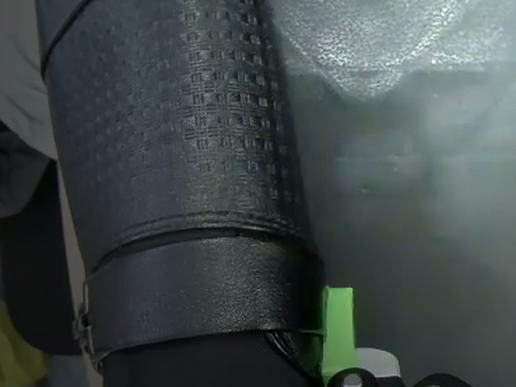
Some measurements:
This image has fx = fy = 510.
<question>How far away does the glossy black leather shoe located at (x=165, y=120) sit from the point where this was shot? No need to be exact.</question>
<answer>119 millimeters</answer>
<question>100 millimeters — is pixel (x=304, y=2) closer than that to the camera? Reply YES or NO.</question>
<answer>NO</answer>
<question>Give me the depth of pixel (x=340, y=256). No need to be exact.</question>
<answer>206 millimeters</answer>
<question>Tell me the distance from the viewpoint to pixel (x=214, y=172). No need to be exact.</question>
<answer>116 millimeters</answer>
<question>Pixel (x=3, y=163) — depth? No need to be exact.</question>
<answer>869 millimeters</answer>
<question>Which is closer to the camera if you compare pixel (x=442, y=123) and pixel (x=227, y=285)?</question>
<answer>pixel (x=227, y=285)</answer>
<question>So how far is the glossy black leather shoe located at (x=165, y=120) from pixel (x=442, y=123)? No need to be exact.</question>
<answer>115 millimeters</answer>
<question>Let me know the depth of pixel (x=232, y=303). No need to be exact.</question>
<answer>107 millimeters</answer>
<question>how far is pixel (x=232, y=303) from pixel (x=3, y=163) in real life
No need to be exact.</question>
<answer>900 millimeters</answer>
